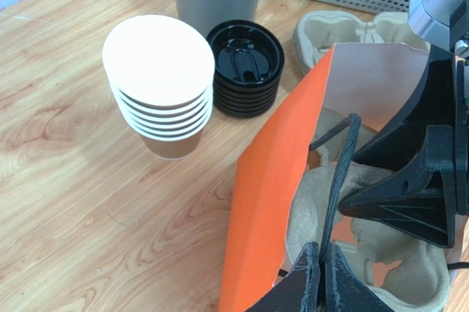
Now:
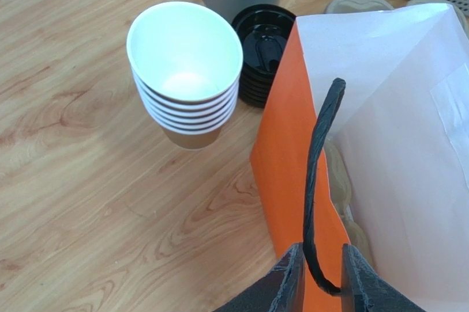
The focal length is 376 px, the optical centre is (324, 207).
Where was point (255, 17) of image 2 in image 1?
[228, 32]
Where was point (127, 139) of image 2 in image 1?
[109, 150]
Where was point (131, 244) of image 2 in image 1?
[113, 252]
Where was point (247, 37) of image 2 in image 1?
[222, 51]
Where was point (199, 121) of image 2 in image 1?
[175, 127]
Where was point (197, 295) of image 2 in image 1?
[179, 300]
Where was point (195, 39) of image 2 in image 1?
[169, 49]
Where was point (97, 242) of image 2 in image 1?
[79, 251]
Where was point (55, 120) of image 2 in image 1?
[37, 134]
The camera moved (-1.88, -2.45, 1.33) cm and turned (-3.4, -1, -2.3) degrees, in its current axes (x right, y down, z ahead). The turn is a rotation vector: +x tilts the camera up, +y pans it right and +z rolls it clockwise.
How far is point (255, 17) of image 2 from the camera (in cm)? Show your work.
Same point in image 1: (228, 32)
Lens distortion: small
Without the rotation = (228, 32) rotated by (3.4, 1, 2.3) degrees = (240, 1)
Disparity in y = 1 - 17 = -16 px
Pixels from centre = 1 - 207 = -206 px
Depth = (focal length * move down - pixels from centre * move ahead) / disparity = (376 * (-2.45) - (-206) * 1.33) / (-16) = (-921.2 - (-273.98)) / (-16) = -647.22 / (-16) = 40.5 cm
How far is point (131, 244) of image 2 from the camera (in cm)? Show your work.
Same point in image 1: (113, 252)
Lens distortion: small
Without the rotation = (113, 252) rotated by (3.4, 1, 2.3) degrees = (121, 221)
Disparity in y = 221 - 244 = -23 px
Pixels from centre = 221 - 207 = 14 px
Depth = (focal length * move down - pixels from centre * move ahead) / disparity = (376 * (-2.45) - 14 * 1.33) / (-23) = (-921.2 - 18.62) / (-23) = -939.82 / (-23) = 40.9 cm
